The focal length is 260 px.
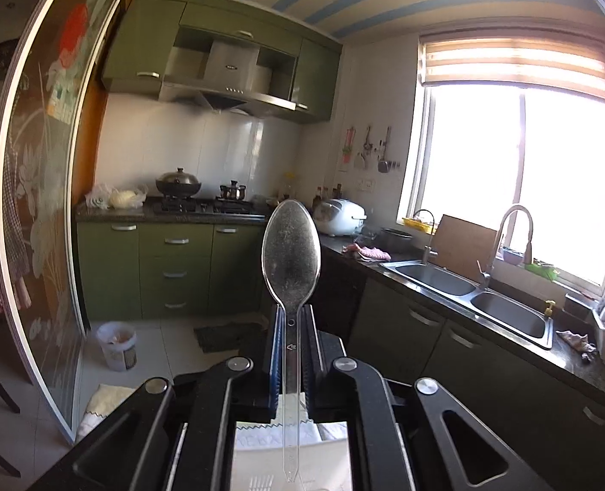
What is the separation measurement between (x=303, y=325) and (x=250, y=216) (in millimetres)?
1682

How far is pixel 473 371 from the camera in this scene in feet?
2.161

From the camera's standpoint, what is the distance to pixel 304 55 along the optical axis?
1.685 m

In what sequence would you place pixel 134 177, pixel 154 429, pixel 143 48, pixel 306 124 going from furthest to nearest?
pixel 306 124, pixel 134 177, pixel 143 48, pixel 154 429

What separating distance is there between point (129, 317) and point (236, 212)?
1039mm

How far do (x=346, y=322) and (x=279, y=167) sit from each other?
1601 millimetres

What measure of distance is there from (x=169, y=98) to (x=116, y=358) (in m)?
1.749

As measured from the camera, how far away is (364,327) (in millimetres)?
1090

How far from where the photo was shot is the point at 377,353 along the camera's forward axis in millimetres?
1025

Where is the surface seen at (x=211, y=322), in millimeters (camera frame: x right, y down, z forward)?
(-659, 559, 1773)

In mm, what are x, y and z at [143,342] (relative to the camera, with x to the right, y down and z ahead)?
(-1008, 616, 1372)

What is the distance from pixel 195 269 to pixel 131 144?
3.560 ft

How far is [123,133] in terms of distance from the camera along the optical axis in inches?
58.66

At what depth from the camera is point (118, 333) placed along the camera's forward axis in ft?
3.853

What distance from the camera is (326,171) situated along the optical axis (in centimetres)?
207.2

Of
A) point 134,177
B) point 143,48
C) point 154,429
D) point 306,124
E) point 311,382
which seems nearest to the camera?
point 154,429

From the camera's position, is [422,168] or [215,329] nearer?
[422,168]

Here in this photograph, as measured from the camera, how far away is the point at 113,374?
3.393 ft

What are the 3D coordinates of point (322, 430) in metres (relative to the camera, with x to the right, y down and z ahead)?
(0.038, 0.307, 0.360)

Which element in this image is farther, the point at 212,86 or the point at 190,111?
the point at 190,111

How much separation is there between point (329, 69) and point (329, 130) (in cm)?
55.2

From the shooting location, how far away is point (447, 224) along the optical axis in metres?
1.318

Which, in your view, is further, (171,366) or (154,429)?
(171,366)
